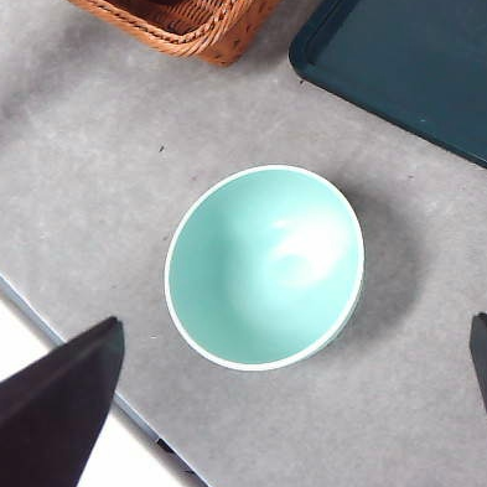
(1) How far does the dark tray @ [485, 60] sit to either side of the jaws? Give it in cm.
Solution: right 12.8 centimetres
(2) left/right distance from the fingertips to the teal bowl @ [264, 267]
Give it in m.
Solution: left 0.022 metres
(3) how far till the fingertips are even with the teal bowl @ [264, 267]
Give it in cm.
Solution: 22.8 centimetres
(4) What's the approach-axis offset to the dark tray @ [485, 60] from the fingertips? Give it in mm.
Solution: 287 millimetres
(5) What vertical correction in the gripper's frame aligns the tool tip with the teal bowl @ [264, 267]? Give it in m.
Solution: down 0.106 metres
